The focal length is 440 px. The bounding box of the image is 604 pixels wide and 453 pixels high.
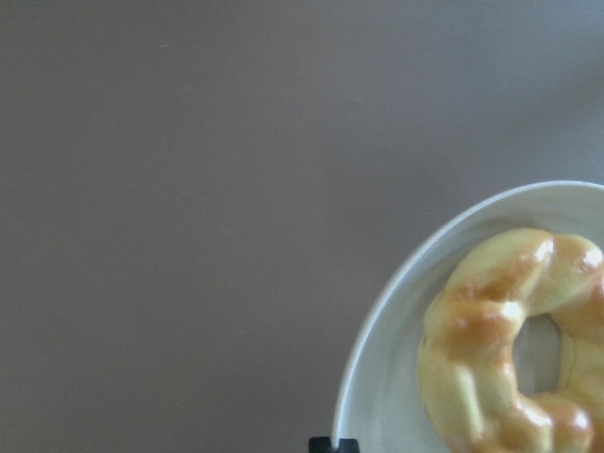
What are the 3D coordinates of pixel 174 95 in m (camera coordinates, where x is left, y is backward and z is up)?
(0.058, -0.200, 0.061)

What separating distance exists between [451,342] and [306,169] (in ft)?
0.335

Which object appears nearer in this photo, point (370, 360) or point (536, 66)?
point (370, 360)

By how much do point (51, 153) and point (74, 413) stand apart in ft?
0.371

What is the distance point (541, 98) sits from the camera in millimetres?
234

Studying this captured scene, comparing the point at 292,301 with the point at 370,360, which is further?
the point at 292,301

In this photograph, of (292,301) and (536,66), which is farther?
(536,66)

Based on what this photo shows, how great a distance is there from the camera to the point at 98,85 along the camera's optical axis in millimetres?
194

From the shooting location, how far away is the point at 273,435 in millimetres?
200

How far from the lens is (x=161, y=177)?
0.198m

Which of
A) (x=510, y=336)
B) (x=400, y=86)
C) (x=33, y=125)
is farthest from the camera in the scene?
(x=400, y=86)

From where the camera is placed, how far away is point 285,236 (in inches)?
8.13

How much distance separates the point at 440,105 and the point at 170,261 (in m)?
0.153

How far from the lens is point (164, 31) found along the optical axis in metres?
0.199

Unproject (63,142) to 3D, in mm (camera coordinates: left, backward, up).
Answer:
(104, -191, 37)

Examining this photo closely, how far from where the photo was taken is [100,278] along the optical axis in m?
0.192

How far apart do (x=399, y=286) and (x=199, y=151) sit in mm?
108

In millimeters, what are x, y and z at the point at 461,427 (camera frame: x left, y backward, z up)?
(-55, -153, -69)

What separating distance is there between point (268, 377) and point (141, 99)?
0.454 feet

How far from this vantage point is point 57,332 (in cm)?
18.9

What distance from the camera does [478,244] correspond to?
16.4 cm

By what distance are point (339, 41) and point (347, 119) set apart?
38 millimetres

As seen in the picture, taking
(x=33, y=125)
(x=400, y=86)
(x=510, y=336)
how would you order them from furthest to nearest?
(x=400, y=86) → (x=33, y=125) → (x=510, y=336)
